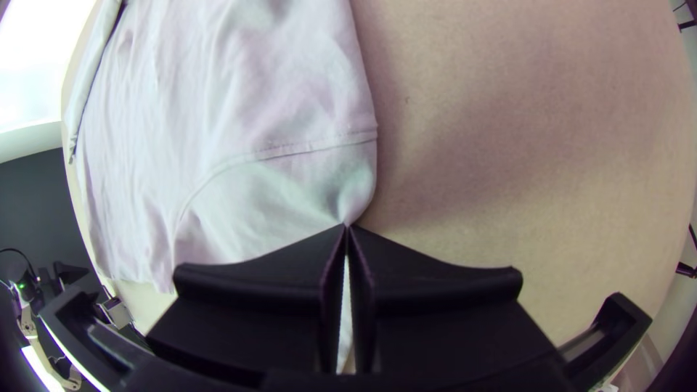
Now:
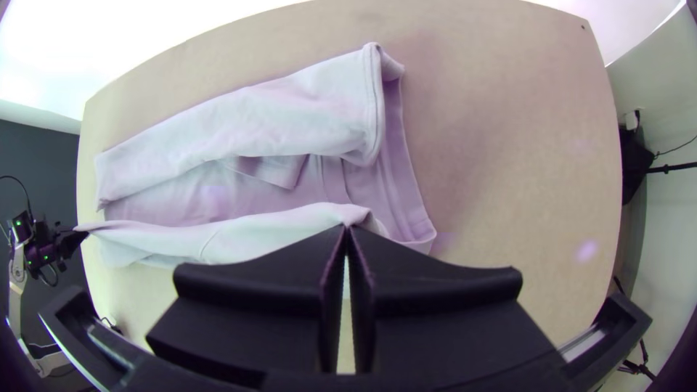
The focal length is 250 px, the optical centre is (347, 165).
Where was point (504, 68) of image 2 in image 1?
out of view
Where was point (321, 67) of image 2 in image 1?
out of view
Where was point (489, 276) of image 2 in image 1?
on the gripper
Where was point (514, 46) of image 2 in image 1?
out of view
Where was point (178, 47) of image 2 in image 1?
out of view
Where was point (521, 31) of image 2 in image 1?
out of view
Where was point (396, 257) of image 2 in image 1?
on the gripper
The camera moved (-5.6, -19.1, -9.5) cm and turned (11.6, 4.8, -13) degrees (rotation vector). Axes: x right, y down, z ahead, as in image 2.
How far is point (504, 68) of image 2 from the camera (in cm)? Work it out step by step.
Same point in image 1: out of view, so can't triangulate
Depth by eye ~ 19.8 cm
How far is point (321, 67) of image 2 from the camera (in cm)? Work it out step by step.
Same point in image 1: out of view, so can't triangulate
Depth by eye ~ 18.7 cm
